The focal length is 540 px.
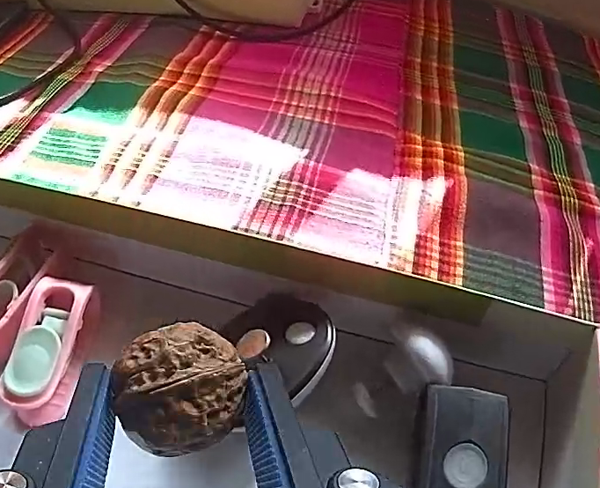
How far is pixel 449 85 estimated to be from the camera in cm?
29.0

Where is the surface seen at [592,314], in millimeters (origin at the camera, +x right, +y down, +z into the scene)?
(120, 27, 196)

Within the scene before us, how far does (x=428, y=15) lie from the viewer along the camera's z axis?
0.352 metres

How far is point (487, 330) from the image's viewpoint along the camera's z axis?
156mm

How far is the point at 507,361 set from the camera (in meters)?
0.163

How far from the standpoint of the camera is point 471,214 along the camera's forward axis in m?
0.222

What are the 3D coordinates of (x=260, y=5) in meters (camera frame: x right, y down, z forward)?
(-0.019, -0.145, 0.309)

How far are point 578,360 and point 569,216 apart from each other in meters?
0.102

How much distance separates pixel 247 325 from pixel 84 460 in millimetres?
81

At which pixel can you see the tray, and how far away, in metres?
(266,254), 0.158 metres

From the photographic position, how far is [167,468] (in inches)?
5.61

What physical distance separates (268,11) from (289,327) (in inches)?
8.97

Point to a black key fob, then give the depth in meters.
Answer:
(291,346), 0.148 meters

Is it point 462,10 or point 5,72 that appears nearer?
point 5,72

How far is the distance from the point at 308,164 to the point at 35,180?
0.119 m

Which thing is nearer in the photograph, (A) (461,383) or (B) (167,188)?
(A) (461,383)

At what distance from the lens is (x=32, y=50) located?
0.295 metres

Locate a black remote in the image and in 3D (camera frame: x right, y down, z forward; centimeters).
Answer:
(463, 456), at (4.5, 5.4, 13.0)

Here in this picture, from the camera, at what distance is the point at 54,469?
0.075 m

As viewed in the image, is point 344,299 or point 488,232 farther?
point 488,232
